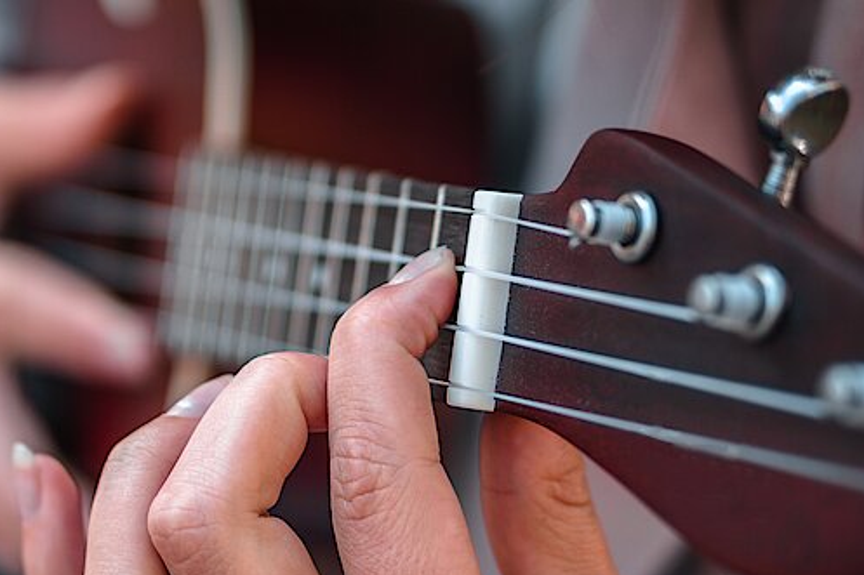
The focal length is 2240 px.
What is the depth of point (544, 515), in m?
0.360
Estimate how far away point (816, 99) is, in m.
0.328
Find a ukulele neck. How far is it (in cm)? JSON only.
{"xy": [315, 254], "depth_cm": 42.8}
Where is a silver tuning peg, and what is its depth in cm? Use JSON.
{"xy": [800, 125], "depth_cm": 32.9}
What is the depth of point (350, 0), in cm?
52.5
